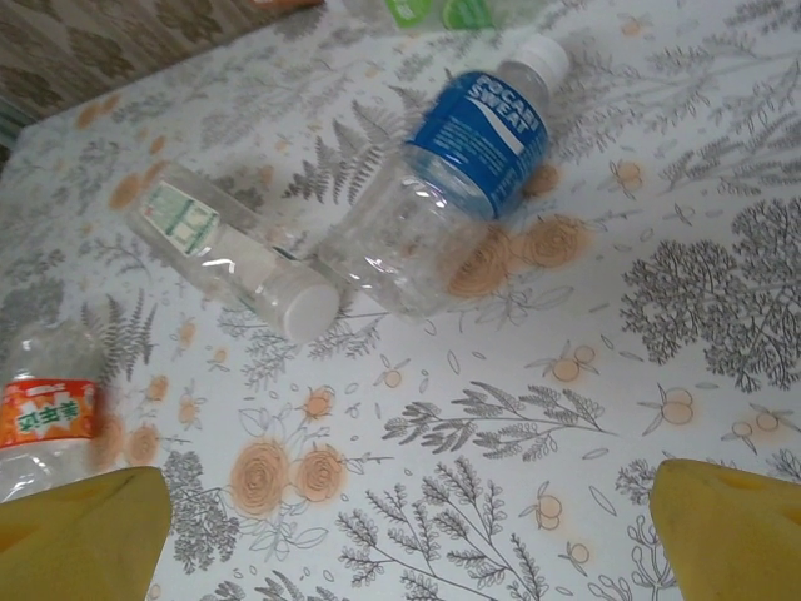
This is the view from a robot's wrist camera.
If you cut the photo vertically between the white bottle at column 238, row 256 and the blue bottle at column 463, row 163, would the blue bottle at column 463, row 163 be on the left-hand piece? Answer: No
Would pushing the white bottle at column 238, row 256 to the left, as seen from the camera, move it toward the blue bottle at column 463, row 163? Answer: No
